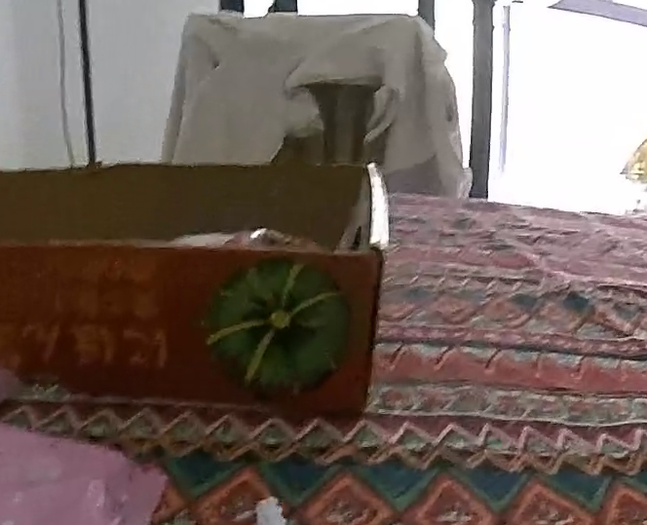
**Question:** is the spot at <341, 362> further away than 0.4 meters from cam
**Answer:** No.

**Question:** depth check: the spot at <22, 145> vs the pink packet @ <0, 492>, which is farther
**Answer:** Between the spot at <22, 145> and the pink packet @ <0, 492>, the one lying at greater depth is the spot at <22, 145>.

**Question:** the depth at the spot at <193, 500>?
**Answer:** The spot at <193, 500> sits 0.235 meters from the camera.

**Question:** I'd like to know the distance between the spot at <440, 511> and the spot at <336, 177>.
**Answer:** Taking depth into account, the spot at <440, 511> and the spot at <336, 177> are 0.299 meters apart.

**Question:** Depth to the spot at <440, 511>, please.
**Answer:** Seen from the camera, the spot at <440, 511> lies at a depth of 0.237 meters.

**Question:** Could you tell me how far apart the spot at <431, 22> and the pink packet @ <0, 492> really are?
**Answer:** In the real scene, the spot at <431, 22> and the pink packet @ <0, 492> are separated by 2.116 meters, point to point.

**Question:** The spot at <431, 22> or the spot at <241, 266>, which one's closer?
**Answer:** Looking at the spot at <241, 266> and the spot at <431, 22>, the camera sits closer to the spot at <241, 266>.

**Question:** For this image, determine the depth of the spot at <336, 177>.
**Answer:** From where the picture was taken, the spot at <336, 177> is about 0.498 meters away.

